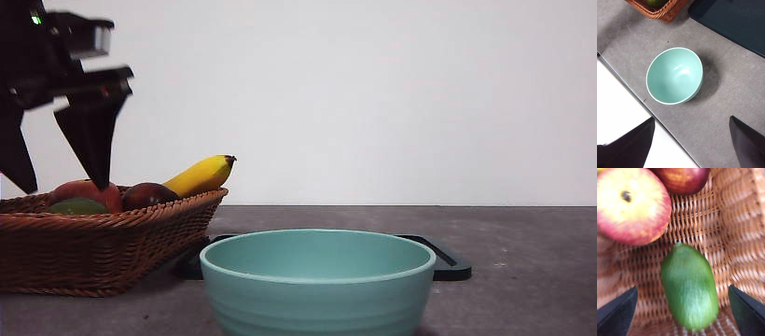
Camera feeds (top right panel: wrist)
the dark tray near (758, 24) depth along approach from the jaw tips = 10.1 in.
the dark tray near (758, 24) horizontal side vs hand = Right.
